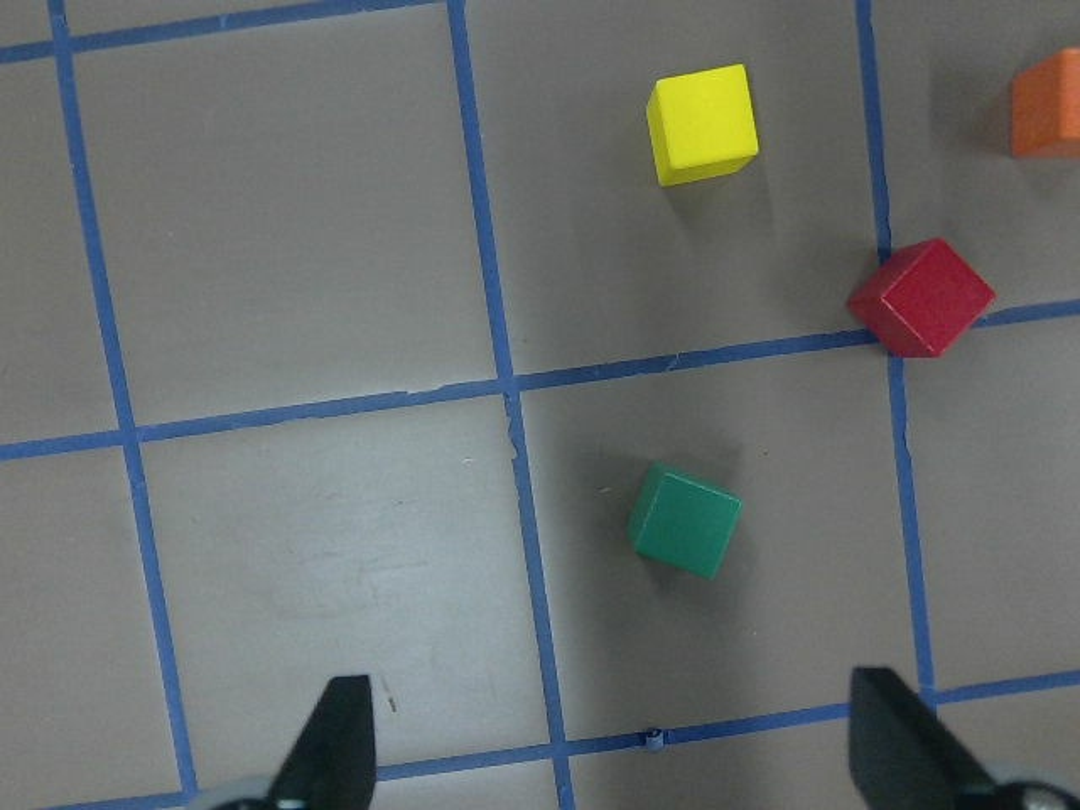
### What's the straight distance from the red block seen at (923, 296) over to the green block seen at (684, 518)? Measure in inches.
7.2 inches

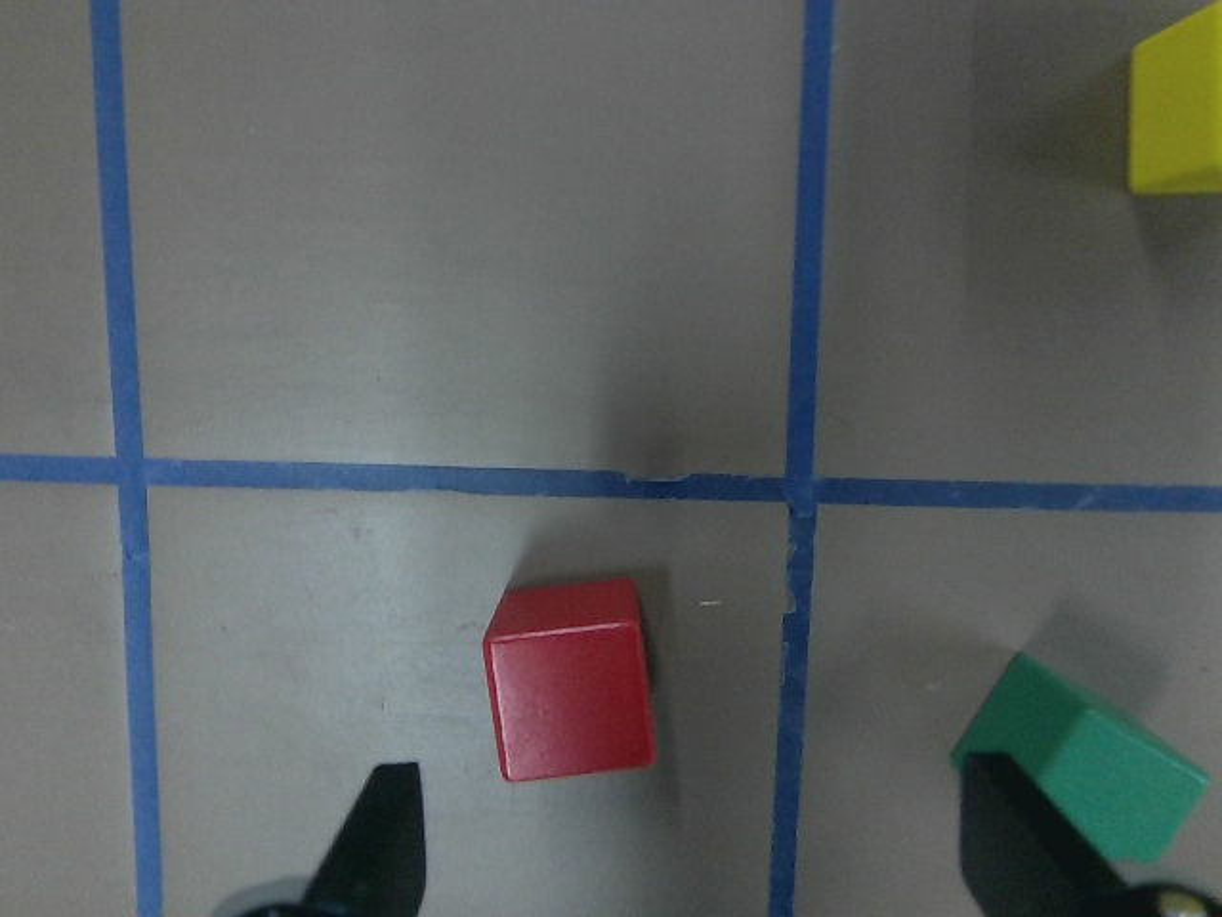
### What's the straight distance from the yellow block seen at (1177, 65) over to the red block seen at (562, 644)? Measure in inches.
10.3 inches

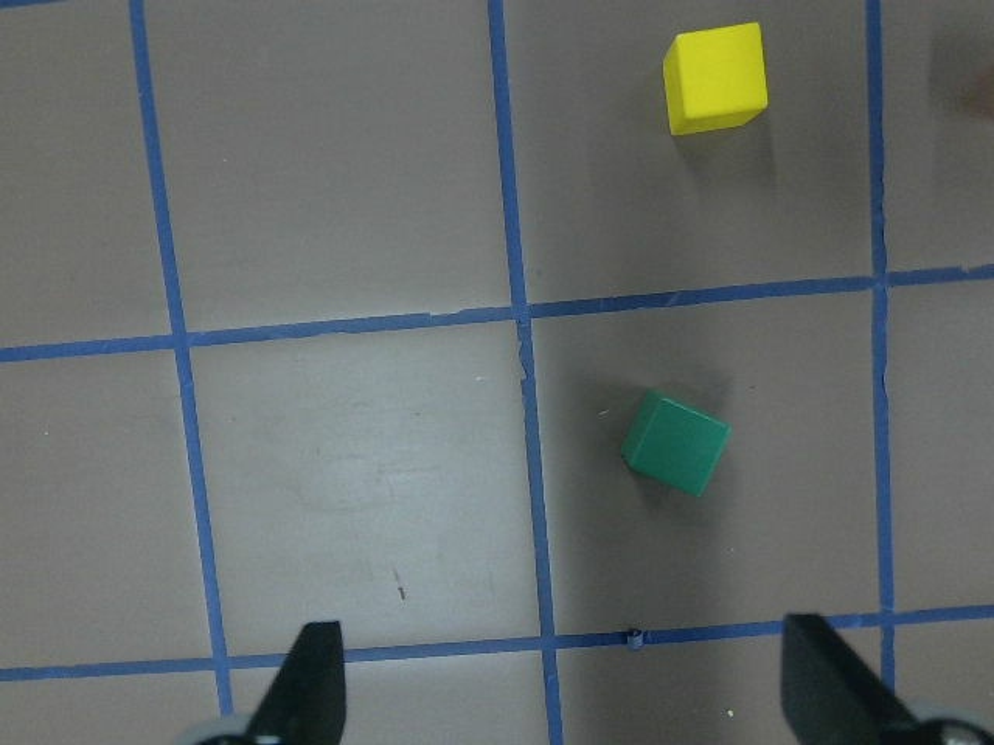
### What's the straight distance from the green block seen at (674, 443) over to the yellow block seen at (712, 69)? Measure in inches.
8.9 inches

